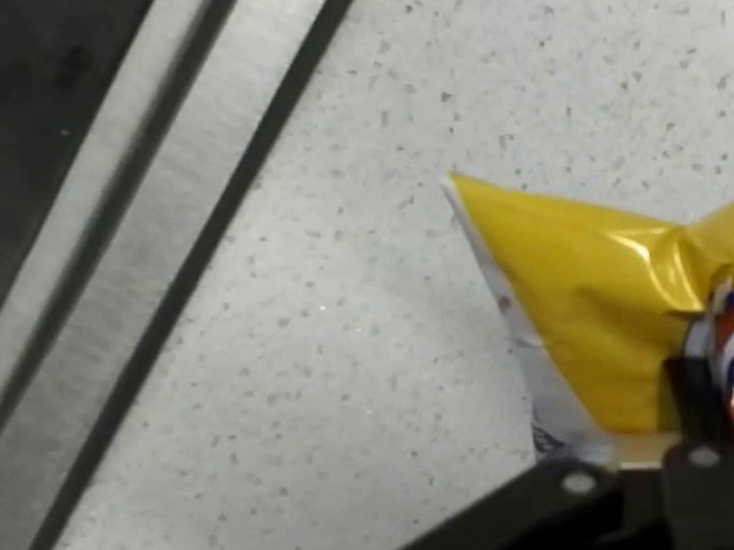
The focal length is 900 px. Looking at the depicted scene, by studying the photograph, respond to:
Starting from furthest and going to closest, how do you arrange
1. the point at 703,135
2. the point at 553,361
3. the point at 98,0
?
1. the point at 98,0
2. the point at 703,135
3. the point at 553,361

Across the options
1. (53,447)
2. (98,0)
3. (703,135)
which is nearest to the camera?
(703,135)

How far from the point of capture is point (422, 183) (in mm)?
283

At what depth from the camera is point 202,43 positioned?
28.2 centimetres

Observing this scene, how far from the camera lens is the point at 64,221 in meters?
0.296

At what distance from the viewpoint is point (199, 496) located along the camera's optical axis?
1.010 ft

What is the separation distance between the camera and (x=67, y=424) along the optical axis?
1.001ft

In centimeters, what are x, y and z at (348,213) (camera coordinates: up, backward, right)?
(1.9, -28.8, -0.5)

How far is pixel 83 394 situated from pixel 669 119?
20.1 centimetres

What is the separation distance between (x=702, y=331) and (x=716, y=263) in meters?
0.012

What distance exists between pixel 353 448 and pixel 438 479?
0.097 ft

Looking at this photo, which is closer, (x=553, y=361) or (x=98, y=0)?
(x=553, y=361)

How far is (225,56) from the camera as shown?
28.2cm

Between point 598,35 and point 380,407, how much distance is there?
135 mm

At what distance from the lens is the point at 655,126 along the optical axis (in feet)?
0.881

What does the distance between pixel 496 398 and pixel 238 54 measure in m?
0.130

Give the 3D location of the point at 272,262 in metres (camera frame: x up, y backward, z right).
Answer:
(0.004, -0.293, -0.028)

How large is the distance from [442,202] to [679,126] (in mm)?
76

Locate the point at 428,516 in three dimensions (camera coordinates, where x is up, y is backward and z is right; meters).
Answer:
(-0.080, -0.297, 0.020)

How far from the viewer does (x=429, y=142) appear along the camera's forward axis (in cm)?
28.1

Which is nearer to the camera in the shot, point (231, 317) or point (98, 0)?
point (231, 317)

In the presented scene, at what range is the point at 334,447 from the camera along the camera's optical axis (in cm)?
29.8

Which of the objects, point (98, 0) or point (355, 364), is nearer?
point (355, 364)
